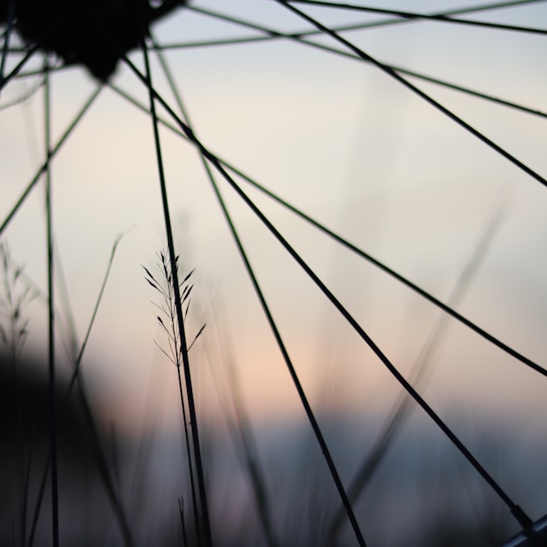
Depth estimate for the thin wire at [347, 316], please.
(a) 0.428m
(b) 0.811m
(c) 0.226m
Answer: a
